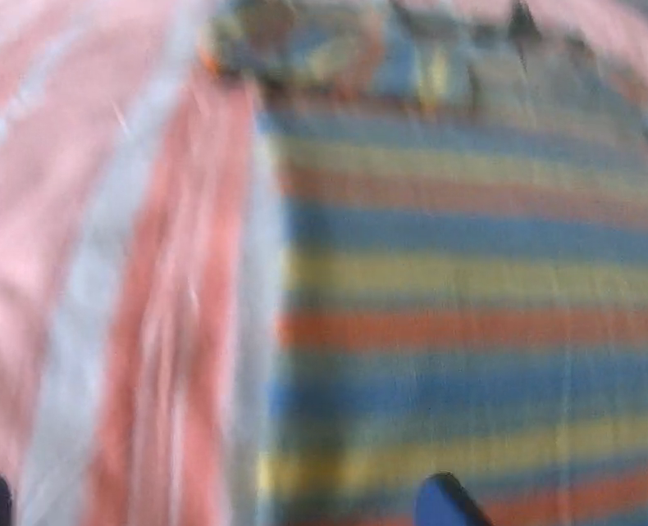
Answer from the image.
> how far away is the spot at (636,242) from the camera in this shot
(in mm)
around 274 mm
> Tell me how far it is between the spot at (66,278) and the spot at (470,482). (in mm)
around 193 mm
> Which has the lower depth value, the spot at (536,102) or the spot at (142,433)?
the spot at (142,433)
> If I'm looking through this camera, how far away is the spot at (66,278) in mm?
around 209 mm
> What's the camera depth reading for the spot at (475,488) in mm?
around 172 mm
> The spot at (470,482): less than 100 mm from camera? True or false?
false
